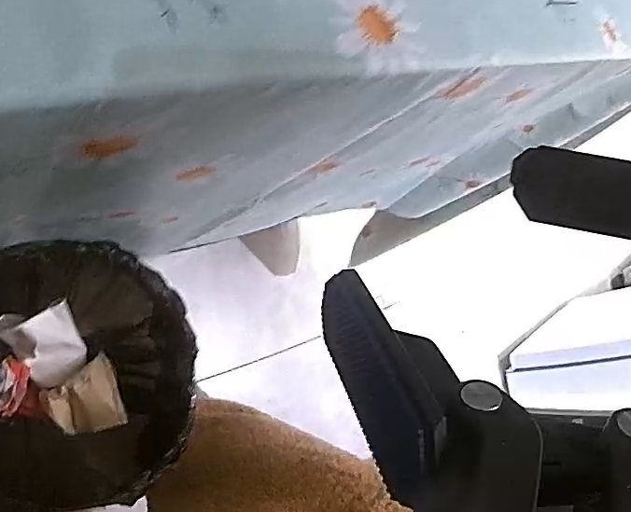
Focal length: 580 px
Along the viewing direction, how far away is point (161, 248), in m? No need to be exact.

Close to 0.60 meters.

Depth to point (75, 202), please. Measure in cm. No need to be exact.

About 30 centimeters.

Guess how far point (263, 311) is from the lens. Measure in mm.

Roughly 1197 millimeters from the viewpoint.

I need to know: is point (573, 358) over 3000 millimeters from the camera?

no

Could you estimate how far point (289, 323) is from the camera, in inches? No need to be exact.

Roughly 49 inches from the viewpoint.

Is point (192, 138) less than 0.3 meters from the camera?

yes

